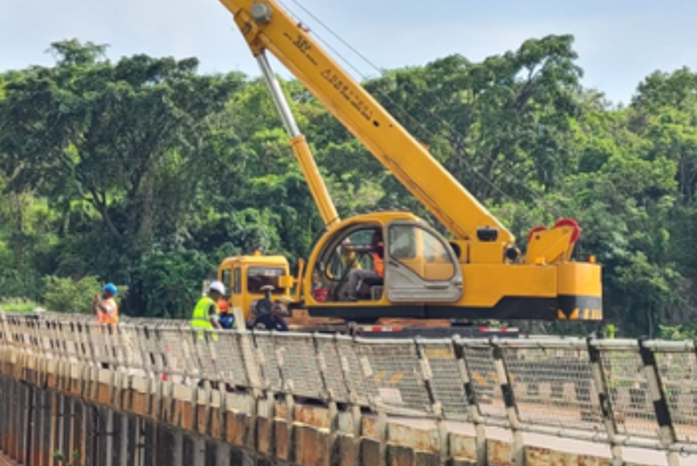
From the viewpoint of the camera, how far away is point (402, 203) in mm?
61282

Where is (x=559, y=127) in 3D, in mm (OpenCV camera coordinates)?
(9735, -4919, 61615)

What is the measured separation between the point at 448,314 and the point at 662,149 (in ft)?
151

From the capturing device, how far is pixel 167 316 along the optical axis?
60.9 metres

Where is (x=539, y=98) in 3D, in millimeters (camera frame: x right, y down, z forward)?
(8828, -6300, 61463)

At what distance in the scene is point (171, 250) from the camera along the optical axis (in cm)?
6217

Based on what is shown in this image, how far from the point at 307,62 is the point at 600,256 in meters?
32.6

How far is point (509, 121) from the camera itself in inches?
2406

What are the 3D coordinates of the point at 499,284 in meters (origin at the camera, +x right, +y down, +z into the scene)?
(2.53, 0.86, 22.39)

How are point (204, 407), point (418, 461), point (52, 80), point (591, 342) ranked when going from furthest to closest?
1. point (52, 80)
2. point (204, 407)
3. point (418, 461)
4. point (591, 342)

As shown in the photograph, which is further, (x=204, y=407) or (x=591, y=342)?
(x=204, y=407)

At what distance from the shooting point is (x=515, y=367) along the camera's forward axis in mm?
9326

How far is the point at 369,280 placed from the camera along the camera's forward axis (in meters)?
22.0

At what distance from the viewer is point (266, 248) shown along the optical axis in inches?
2506

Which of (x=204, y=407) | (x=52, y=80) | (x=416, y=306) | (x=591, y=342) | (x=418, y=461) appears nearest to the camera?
(x=591, y=342)

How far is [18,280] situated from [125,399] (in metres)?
50.2

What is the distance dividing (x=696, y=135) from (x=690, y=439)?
59.5 metres

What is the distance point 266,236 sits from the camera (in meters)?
63.1

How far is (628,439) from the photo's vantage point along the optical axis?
8395 millimetres

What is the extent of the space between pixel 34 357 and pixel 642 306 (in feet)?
125

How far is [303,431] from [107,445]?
332 inches

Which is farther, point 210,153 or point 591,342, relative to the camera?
point 210,153

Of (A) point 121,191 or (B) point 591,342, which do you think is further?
(A) point 121,191
